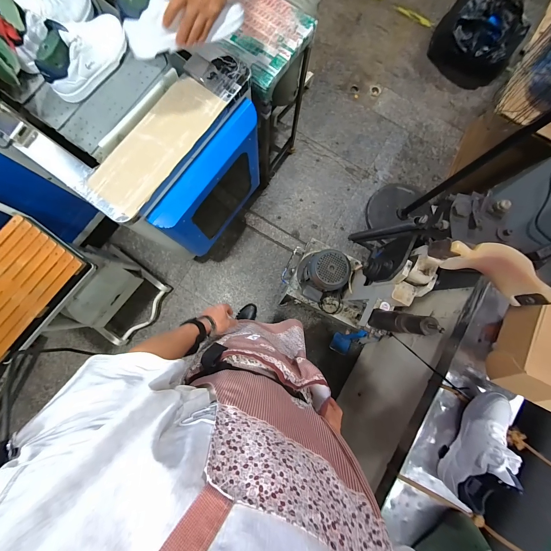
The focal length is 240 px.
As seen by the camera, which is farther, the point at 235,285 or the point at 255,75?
the point at 235,285

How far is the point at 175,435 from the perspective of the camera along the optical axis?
0.735 feet

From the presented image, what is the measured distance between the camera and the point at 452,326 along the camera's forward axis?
81.9 centimetres

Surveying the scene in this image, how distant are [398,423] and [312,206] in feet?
3.70

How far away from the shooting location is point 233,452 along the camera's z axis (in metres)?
0.22

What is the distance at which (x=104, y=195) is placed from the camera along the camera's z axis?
2.139 feet

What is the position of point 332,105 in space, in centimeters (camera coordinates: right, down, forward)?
(36.0, -106.7, 153.2)

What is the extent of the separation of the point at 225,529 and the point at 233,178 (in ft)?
4.72

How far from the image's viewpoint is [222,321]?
607mm

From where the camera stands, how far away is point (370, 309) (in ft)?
2.56

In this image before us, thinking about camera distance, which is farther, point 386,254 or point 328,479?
point 386,254

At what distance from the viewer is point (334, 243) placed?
1443 millimetres

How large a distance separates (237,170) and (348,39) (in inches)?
46.46

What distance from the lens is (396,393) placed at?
0.92 metres

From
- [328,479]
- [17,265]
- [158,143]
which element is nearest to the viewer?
[328,479]

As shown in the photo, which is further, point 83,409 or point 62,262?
point 62,262

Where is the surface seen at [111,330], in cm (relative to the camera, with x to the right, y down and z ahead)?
(-84.9, 28.5, 126.2)

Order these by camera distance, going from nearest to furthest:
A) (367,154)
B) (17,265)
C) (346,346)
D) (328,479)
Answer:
(328,479), (17,265), (346,346), (367,154)

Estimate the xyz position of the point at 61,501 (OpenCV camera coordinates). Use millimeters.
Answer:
(-136, 144, 156)

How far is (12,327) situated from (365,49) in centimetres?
228.1

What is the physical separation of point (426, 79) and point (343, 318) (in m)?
1.68

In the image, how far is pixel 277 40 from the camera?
31.78 inches

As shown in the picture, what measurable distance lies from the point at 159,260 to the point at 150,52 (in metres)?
0.97
